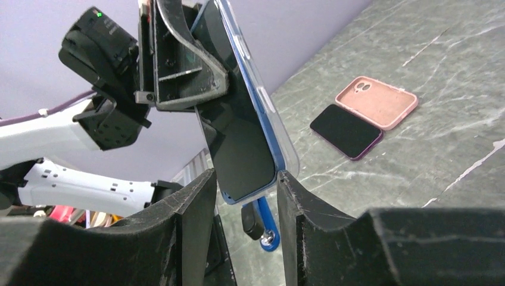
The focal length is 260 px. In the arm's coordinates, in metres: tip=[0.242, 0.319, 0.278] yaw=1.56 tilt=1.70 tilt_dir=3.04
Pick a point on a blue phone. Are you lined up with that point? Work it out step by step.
Blue phone: pixel (238, 137)
Going straight down, the gripper lands at: (266, 190)
Error right in the image ≈ -0.007 m
Error up in the image ≈ 0.037 m
Image right, in the arm's axes = (cos(yaw), sin(yaw)) = (cos(1.56), sin(1.56)) = (0.011, 1.000)
Image up, in the arm's axes = (-sin(yaw), cos(yaw)) = (-1.000, 0.011)
Move = error right × image right + error up × image up = -0.007 × (0.011, 1.000) + 0.037 × (-1.000, 0.011) = (-0.037, -0.007) m
New position = tip + move = (0.242, 0.319) + (-0.037, -0.007) = (0.205, 0.312) m
Distance to move = √((-0.037)² + (-0.007)²) = 0.038 m
Lined up (within 0.02 m)? 0.038 ≥ 0.02, so no
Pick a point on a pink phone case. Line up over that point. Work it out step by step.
Pink phone case: pixel (377, 101)
Going straight down, the gripper lands at: (266, 190)
Error right in the image ≈ 0.093 m
Error up in the image ≈ 0.307 m
Image right, in the arm's axes = (cos(yaw), sin(yaw)) = (cos(1.56), sin(1.56)) = (0.011, 1.000)
Image up, in the arm's axes = (-sin(yaw), cos(yaw)) = (-1.000, 0.011)
Move = error right × image right + error up × image up = 0.093 × (0.011, 1.000) + 0.307 × (-1.000, 0.011) = (-0.306, 0.096) m
New position = tip + move = (0.242, 0.319) + (-0.306, 0.096) = (-0.064, 0.415) m
Distance to move = √((-0.306)² + 0.096²) = 0.321 m
Lined up already (within 0.02 m)? 0.321 ≥ 0.02, so no
